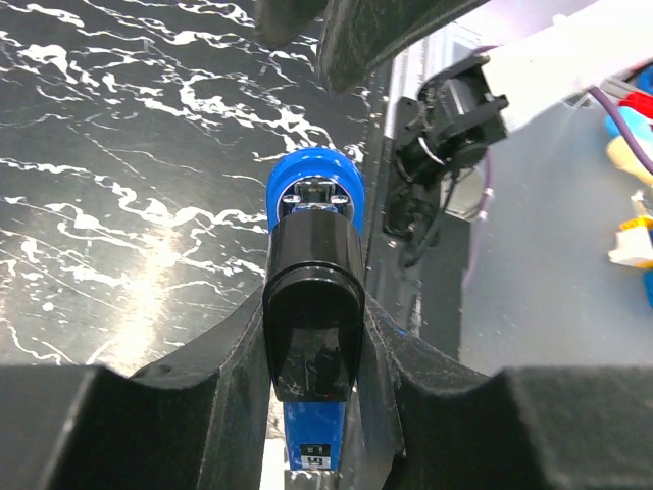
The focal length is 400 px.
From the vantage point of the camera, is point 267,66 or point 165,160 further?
point 267,66

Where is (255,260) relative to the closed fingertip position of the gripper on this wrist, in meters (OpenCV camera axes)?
(-0.061, -0.006, 0.248)

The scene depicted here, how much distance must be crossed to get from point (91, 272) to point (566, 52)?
44.6 centimetres

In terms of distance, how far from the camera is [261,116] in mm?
454

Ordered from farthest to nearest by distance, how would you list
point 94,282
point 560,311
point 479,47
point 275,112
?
point 479,47 > point 560,311 > point 275,112 > point 94,282

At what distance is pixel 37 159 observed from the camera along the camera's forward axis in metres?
0.37

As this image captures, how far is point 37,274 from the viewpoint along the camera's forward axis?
336 mm

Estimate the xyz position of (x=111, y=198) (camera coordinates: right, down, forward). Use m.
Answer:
(-0.196, -0.047, 0.375)

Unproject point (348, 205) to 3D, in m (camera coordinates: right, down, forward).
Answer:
(0.011, -0.015, 0.144)

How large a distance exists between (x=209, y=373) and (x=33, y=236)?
0.36 m

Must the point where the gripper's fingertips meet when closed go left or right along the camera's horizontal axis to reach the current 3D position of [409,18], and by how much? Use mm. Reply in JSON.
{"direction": "right", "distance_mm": 29}

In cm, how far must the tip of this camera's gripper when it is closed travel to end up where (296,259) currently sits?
4.8

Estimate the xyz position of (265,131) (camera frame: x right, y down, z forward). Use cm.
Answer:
(-6.0, -13.1, 44.9)

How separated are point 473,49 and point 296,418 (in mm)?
637

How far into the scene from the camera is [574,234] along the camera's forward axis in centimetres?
54.6

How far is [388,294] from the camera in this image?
433 mm

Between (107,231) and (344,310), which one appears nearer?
(344,310)

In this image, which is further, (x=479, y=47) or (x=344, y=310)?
(x=479, y=47)

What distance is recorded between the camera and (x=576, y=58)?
0.33 m

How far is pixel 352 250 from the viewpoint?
0.11 metres

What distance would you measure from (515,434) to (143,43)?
20.40 inches

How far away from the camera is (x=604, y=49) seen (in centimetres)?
31.8

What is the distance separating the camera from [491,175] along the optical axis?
528mm

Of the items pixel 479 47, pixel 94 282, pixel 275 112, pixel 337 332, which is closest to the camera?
pixel 337 332

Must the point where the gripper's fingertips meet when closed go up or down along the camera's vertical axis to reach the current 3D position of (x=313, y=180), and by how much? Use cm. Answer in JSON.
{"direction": "up", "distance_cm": 4.2}

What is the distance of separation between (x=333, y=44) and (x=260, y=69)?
0.40 m

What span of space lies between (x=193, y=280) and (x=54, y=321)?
11.6cm
